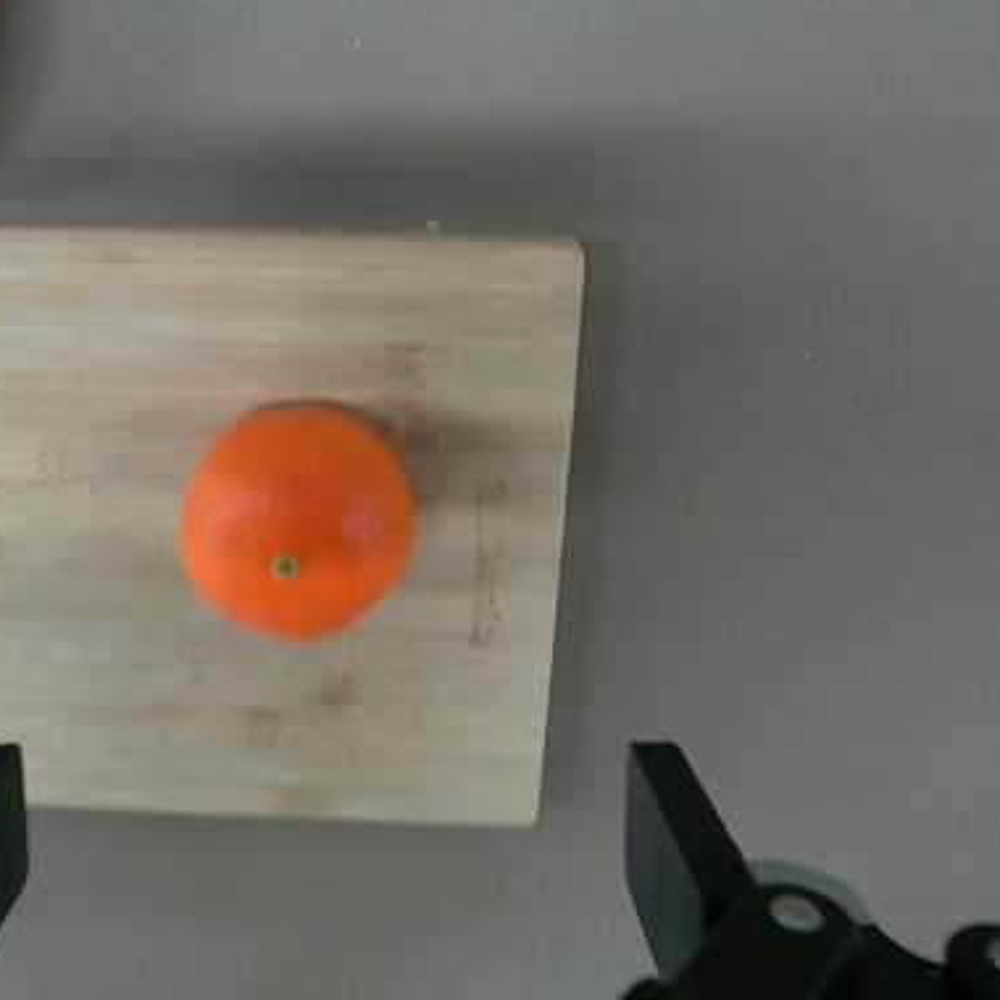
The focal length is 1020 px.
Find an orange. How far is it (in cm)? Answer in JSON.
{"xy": [296, 519], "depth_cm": 30.3}
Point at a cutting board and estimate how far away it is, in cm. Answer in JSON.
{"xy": [69, 685], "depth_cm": 39.3}
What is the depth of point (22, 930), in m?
0.46
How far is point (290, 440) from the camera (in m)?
0.32
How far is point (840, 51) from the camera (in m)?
0.32
